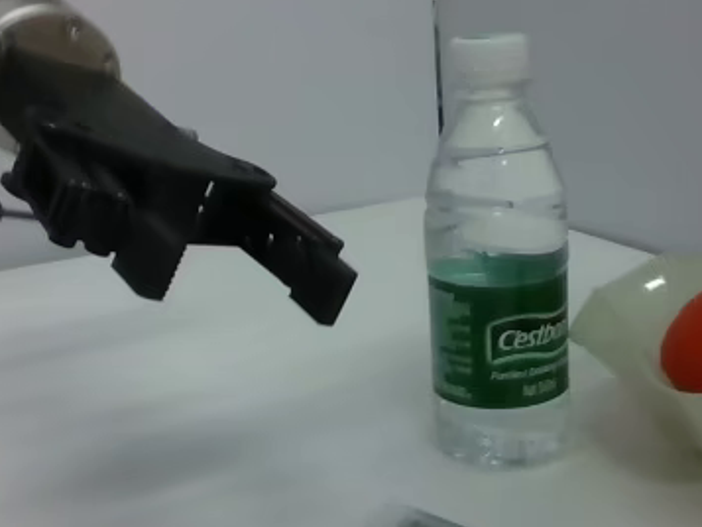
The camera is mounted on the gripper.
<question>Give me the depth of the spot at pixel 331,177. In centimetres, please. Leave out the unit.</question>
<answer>99.7</answer>
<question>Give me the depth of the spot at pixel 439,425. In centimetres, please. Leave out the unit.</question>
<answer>51.2</answer>
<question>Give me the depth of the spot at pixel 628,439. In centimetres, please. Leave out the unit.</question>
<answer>52.0</answer>
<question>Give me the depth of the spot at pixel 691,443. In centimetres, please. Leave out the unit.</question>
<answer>47.7</answer>
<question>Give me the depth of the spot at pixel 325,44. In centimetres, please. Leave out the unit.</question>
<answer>96.7</answer>
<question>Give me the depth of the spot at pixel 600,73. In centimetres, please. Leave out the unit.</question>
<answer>82.6</answer>
